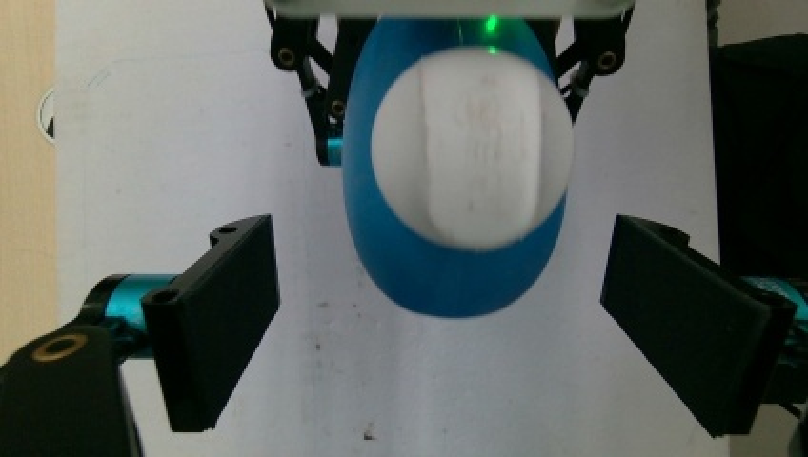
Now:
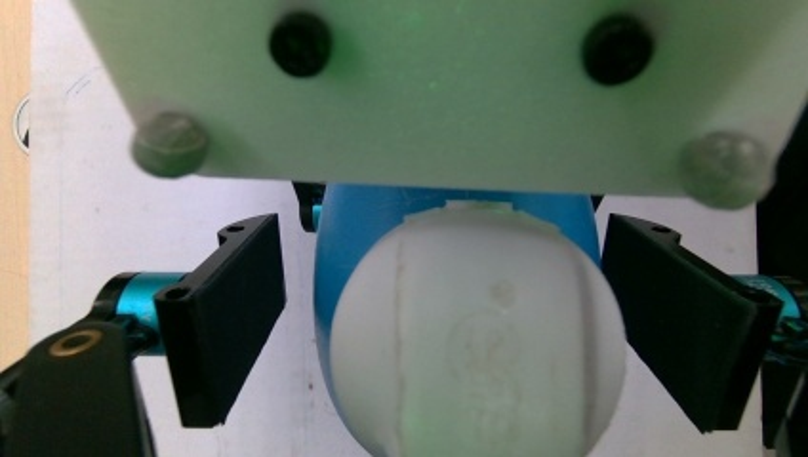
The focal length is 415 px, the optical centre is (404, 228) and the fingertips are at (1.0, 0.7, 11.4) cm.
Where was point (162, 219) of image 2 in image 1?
[179, 198]
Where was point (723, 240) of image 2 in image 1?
[685, 200]
